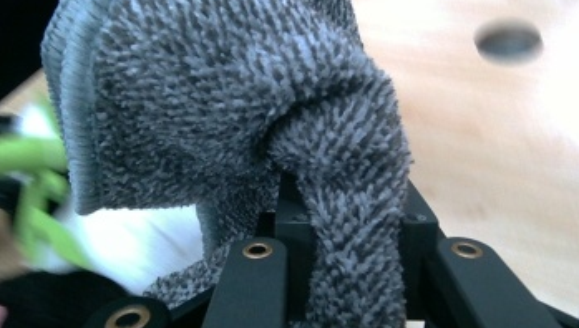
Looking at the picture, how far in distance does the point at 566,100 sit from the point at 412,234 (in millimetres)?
248

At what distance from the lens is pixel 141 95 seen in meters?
0.079

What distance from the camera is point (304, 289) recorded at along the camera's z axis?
77 millimetres

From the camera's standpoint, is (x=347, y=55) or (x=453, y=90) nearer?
(x=347, y=55)

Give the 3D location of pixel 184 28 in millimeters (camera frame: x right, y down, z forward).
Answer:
(-21, -27, 75)

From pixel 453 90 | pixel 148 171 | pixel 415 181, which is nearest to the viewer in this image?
pixel 148 171

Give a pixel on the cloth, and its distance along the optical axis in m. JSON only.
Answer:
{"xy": [208, 82], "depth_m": 0.077}

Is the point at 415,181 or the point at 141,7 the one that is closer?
the point at 141,7

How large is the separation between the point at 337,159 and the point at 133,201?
58 millimetres

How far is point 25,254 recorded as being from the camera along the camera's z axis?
1.045 feet

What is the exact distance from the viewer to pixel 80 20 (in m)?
0.076

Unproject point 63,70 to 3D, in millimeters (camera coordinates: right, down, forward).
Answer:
(-48, -20, 80)

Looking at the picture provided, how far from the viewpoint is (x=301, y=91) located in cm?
7.6

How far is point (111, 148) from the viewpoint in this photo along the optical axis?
0.087 metres

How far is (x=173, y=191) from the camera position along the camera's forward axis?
0.331ft

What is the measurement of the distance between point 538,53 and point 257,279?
31.5 centimetres

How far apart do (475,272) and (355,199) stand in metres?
0.026

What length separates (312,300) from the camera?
0.075m
